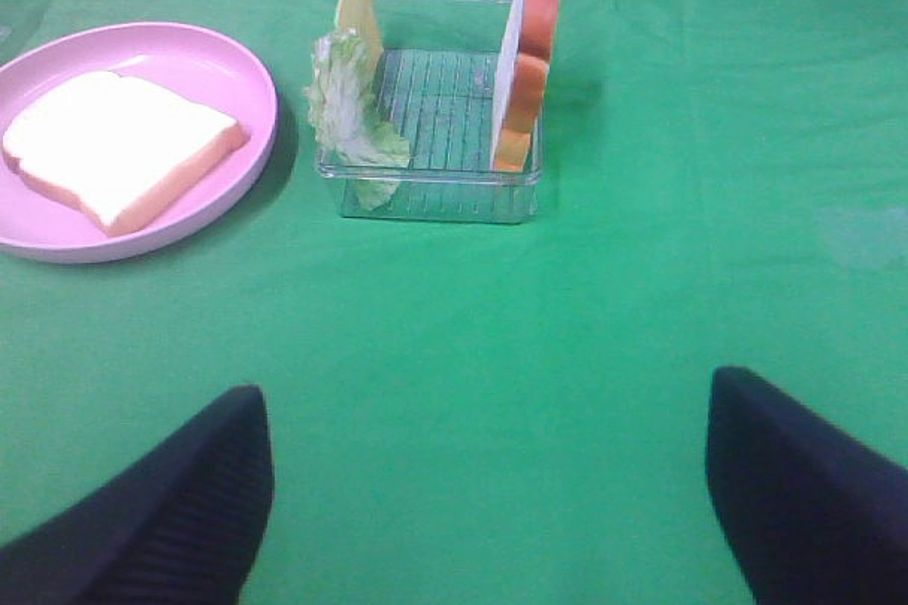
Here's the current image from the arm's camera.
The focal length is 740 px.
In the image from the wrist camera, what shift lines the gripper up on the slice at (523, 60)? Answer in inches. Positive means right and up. [+1.3, +0.6]
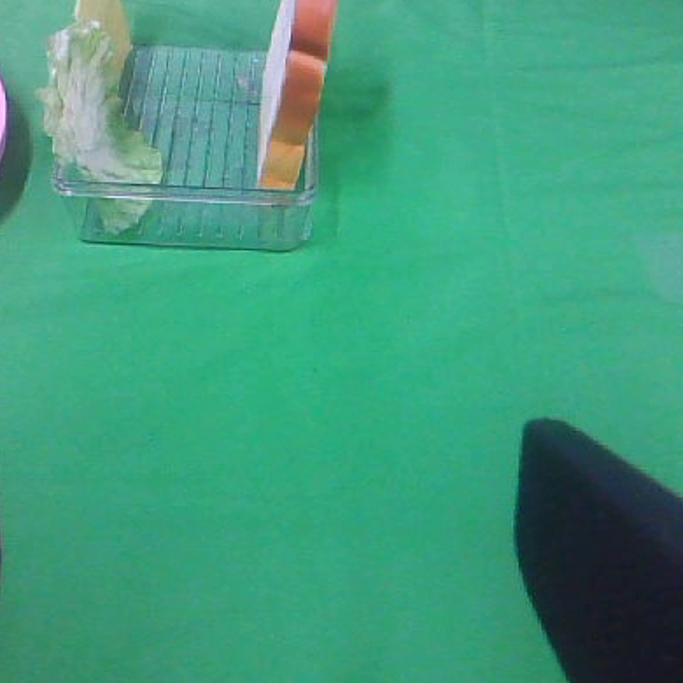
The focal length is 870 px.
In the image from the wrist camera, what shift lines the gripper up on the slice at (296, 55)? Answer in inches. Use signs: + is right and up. [+1.3, +0.7]
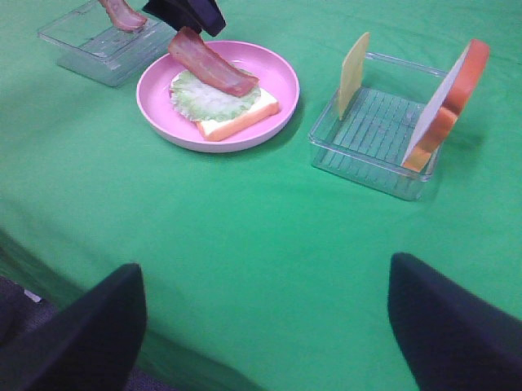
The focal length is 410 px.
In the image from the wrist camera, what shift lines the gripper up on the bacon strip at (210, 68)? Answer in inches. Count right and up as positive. [-2.1, +0.8]
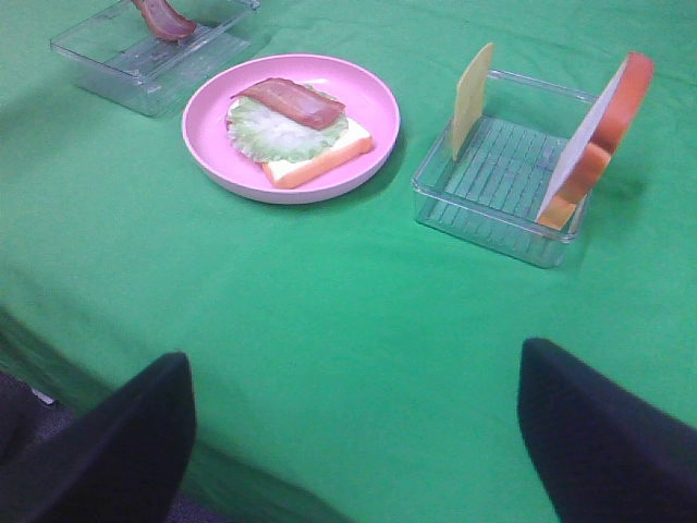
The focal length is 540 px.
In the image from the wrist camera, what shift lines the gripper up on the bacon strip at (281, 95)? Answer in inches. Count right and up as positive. [-2.2, +0.6]
